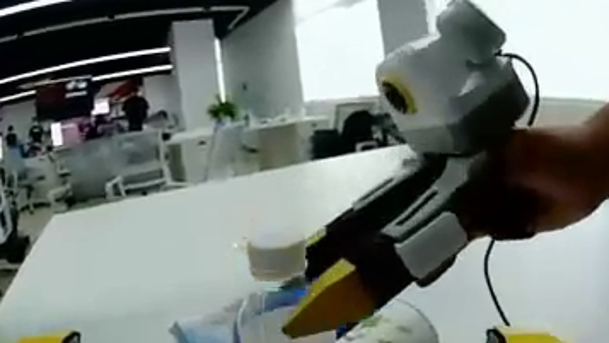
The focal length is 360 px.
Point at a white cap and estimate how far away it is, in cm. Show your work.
Pixel: (277, 253)
Edges: (248, 255), (304, 255)
Apparent span = 304 - 248 = 56 px
Actual span: about 2.8 cm
Distance = focal length * actual span / apparent span = 360 * 2.8 / 56 = 18.0 cm
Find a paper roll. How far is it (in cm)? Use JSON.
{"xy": [391, 342], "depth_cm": 26.4}
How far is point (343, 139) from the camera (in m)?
2.86
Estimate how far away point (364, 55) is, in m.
3.69
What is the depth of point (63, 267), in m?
0.61
